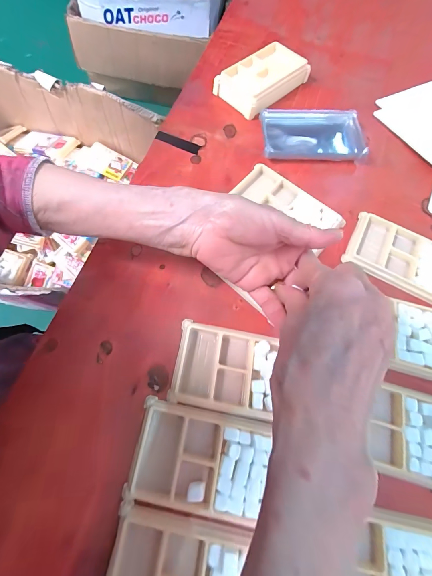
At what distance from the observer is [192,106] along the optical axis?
42.1 cm

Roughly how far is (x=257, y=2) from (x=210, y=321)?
671 mm

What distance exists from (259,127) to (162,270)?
270mm

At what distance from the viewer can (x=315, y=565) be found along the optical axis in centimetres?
13.3

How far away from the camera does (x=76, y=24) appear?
1019mm

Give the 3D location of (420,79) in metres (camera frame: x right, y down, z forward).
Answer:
(0.340, -0.351, 0.479)

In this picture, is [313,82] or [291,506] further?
[313,82]

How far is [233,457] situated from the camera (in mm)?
279

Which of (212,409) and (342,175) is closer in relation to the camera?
(212,409)

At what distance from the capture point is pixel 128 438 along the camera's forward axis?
0.283 m

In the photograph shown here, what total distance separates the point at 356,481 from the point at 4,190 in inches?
12.41

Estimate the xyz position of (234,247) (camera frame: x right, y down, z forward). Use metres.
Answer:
(0.013, -0.032, 0.223)

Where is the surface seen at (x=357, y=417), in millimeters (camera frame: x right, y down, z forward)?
(68, 61, 157)

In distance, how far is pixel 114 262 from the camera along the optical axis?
0.337 meters

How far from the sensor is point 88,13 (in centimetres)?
105.0

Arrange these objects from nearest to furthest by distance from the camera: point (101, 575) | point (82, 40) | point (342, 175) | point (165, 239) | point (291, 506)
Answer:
point (291, 506) → point (165, 239) → point (101, 575) → point (342, 175) → point (82, 40)

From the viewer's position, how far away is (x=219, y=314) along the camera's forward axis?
32.9 cm

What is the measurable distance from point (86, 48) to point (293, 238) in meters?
1.453

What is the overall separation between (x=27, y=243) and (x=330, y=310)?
55.9 cm

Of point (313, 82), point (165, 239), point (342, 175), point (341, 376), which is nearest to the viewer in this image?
point (341, 376)

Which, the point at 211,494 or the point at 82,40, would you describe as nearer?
the point at 211,494

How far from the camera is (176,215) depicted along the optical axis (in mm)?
218

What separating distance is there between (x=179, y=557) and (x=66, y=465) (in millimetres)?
119
